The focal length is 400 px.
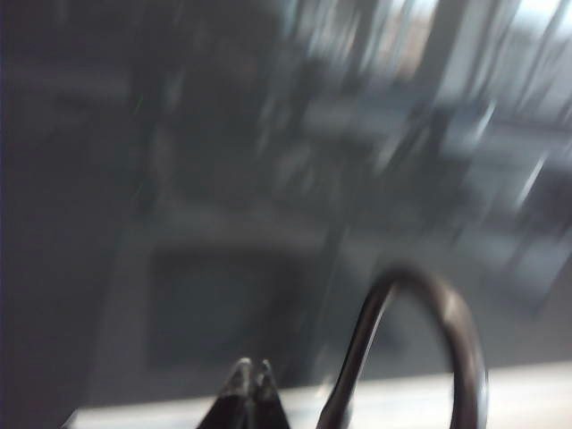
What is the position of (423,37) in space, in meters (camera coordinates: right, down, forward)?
(0.136, -0.186, 0.427)

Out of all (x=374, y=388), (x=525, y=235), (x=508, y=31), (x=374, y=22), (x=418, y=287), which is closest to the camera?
(x=418, y=287)

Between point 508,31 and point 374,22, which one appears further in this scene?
point 508,31

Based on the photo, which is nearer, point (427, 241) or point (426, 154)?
point (426, 154)

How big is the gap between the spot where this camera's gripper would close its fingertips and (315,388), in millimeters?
591

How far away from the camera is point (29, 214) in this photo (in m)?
0.397

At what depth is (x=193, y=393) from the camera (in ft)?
1.909

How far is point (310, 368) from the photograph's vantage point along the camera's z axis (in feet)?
2.016

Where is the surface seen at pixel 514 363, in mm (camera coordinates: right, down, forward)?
(401, 268, 741)

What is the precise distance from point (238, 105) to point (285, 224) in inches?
5.99

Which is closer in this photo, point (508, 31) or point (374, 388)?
point (508, 31)

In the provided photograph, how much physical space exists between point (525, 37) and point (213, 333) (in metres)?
0.519

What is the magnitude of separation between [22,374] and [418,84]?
57.5 centimetres

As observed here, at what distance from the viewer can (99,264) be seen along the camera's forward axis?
446mm

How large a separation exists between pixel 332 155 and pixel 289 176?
0.054m

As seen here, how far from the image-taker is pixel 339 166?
1.531 ft

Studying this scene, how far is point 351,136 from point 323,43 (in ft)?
0.337

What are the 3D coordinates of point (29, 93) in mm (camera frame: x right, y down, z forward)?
(-229, -106, 353)

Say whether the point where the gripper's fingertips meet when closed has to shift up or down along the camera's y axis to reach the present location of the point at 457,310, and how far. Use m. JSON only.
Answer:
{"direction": "down", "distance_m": 0.032}

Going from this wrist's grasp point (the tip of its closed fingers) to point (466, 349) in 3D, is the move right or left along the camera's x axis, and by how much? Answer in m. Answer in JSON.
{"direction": "right", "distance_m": 0.128}

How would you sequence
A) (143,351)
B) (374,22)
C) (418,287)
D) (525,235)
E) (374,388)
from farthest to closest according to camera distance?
(374,388) → (525,235) → (143,351) → (374,22) → (418,287)

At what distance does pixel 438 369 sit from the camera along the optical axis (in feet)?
2.282

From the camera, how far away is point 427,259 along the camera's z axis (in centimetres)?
57.1

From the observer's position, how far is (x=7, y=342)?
46.5 centimetres

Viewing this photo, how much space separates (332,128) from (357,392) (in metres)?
0.450

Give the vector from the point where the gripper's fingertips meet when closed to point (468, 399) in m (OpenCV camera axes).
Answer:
(0.127, 0.086, 0.178)

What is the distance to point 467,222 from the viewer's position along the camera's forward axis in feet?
1.834
